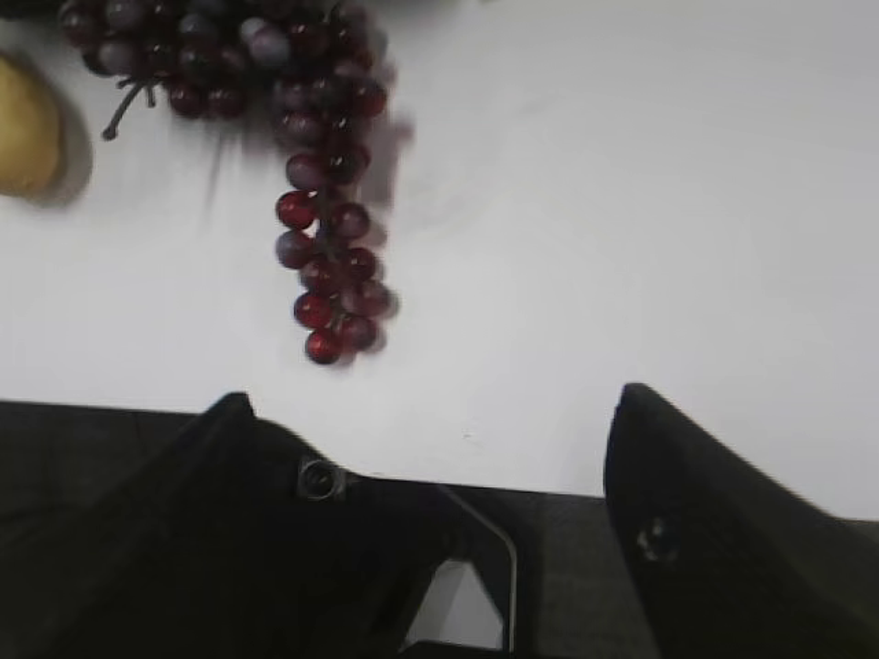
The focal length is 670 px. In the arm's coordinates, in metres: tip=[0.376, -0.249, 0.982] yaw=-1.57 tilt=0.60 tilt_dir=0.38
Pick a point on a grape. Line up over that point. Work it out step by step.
Grape: pixel (323, 206)
Going straight down, the gripper lands at: (531, 409)
Error right in the picture ≈ -0.085 m
Error up in the picture ≈ 0.090 m
Picture right, in the arm's axes = (cos(yaw), sin(yaw)) = (cos(-1.57), sin(-1.57)) = (0.001, -1.000)
Picture up, in the arm's axes = (-sin(yaw), cos(yaw)) = (1.000, 0.001)
Move = error right × picture right + error up × picture up = -0.085 × (0.001, -1.000) + 0.090 × (1.000, 0.001) = (0.090, 0.085) m
Goal = tip + move = (0.376, -0.249) + (0.090, 0.085) = (0.466, -0.164) m
Distance to move = √(0.090² + 0.085²) = 0.124 m
Lined up already (within 0.02 m)? 0.124 ≥ 0.02, so no
